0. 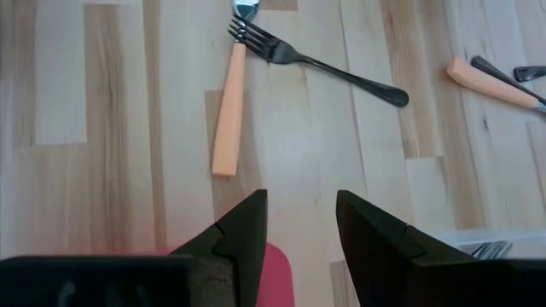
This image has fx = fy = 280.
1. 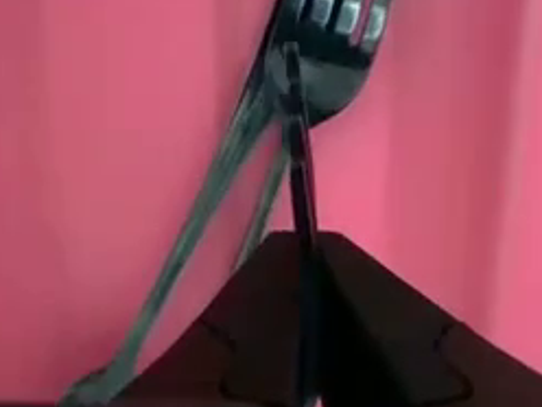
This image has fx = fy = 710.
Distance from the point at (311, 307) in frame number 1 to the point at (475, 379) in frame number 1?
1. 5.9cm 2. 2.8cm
2.
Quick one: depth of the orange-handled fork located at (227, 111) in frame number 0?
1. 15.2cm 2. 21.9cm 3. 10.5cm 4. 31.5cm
2.
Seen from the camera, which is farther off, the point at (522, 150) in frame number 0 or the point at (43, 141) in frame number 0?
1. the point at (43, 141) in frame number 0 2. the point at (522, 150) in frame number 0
2.
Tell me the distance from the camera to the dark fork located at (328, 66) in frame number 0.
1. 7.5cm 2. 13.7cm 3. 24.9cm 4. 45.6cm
3.
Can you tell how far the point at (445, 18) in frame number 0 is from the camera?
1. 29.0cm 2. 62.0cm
1.
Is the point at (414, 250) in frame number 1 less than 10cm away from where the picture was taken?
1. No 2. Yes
1.
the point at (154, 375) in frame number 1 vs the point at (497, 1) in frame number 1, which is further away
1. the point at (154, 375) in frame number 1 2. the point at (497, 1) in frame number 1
2.
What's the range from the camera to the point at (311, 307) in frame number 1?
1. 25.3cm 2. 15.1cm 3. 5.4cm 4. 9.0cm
4.
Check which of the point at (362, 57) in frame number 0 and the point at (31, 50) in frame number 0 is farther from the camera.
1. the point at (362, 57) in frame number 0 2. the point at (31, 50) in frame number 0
1.
